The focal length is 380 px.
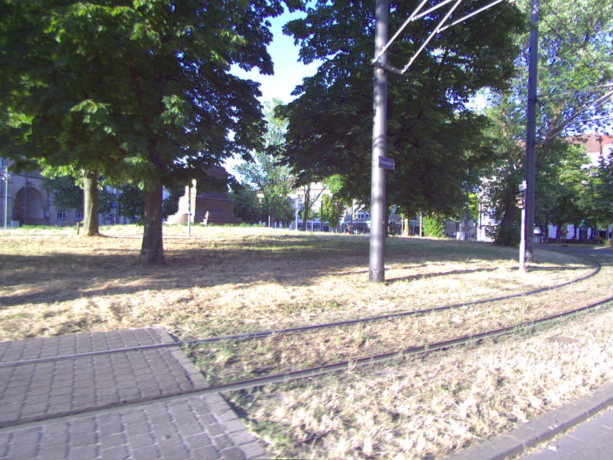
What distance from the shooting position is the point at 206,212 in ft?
118

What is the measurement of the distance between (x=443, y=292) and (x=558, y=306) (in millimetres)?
2186

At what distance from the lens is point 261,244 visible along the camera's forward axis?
1649cm

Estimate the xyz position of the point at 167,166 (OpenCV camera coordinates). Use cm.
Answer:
(-431, -188, 1144)

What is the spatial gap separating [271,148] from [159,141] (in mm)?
4097

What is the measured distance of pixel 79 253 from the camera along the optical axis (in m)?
10.5

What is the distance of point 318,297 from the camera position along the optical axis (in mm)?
7449

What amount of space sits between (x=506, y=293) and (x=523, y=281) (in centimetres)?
272

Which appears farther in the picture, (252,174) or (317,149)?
(252,174)

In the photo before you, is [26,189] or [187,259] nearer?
[187,259]

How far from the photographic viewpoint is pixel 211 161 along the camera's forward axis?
9.43 metres

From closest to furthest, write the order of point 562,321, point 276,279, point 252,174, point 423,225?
point 562,321 → point 276,279 → point 423,225 → point 252,174

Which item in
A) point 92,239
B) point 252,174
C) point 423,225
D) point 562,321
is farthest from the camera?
point 252,174

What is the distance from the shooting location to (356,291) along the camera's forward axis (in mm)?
8112

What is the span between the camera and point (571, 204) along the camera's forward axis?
181 ft

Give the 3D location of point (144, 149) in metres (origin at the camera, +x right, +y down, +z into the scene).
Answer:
(-3.35, -1.59, 7.62)

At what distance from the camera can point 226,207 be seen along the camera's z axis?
38.8 meters

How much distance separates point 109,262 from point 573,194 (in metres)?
59.5

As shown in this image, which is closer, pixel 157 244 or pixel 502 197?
pixel 157 244

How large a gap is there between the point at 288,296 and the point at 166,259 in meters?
4.87

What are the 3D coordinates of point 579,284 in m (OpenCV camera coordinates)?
(7.74, 1.49, 11.18)

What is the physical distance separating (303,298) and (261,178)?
57.8 m

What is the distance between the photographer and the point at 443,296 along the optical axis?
859 cm
